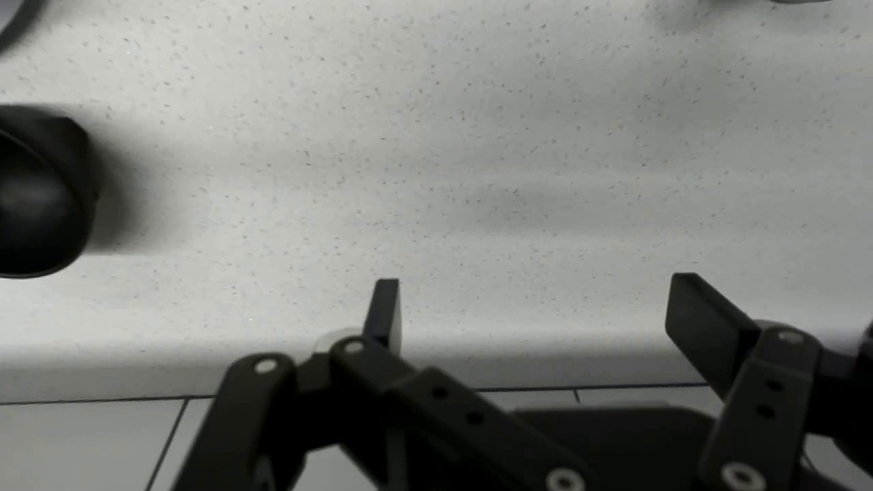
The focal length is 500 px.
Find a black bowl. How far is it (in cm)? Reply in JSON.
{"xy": [56, 162], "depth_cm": 29.6}
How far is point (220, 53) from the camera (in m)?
0.32
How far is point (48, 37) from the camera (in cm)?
30.9
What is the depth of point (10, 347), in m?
0.46
